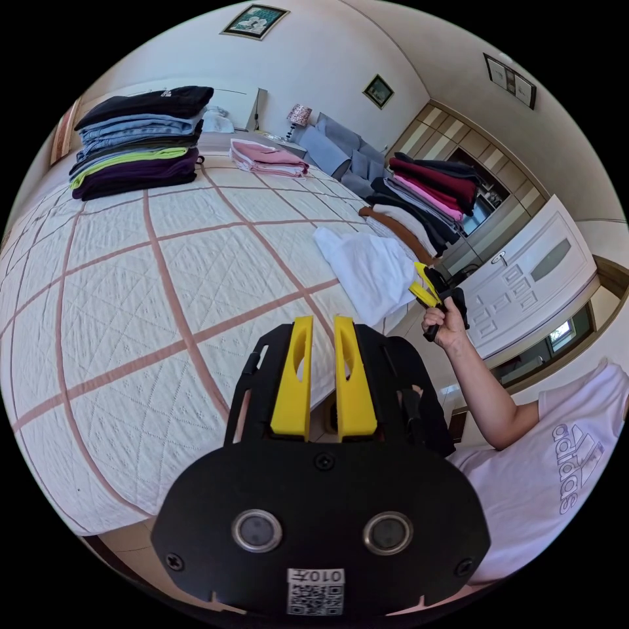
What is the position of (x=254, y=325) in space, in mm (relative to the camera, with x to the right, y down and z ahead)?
(-78, 7, 222)

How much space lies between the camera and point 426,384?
37.8 cm

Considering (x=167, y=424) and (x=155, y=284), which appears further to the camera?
(x=155, y=284)

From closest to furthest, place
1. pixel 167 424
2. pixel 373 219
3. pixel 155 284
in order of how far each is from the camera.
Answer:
pixel 167 424
pixel 155 284
pixel 373 219

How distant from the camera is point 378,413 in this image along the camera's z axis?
0.065m

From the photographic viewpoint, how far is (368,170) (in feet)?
7.241

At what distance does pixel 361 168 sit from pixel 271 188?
251.4cm

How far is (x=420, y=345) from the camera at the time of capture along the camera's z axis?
142.4cm

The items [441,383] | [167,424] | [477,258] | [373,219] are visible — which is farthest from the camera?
[477,258]

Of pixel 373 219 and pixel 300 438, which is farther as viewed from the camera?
pixel 373 219

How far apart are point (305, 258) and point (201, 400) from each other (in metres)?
0.284

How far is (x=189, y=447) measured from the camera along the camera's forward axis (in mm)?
130

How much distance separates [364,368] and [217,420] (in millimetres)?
165

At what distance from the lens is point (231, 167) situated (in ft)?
1.514

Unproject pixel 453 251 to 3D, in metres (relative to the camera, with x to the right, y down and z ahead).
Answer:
(2.458, -1.240, 2.657)

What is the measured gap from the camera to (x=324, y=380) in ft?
0.829

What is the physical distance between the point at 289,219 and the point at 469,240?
3705mm

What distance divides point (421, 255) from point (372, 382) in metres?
0.655

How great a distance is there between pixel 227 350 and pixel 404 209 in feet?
2.208

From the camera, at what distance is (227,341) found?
0.643 ft

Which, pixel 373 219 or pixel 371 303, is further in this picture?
pixel 373 219

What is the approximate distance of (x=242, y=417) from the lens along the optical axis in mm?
65

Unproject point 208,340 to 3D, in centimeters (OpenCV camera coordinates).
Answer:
(-12.2, 2.2, 18.5)
